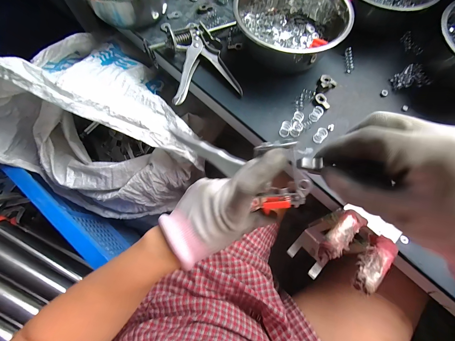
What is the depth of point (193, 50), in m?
0.355
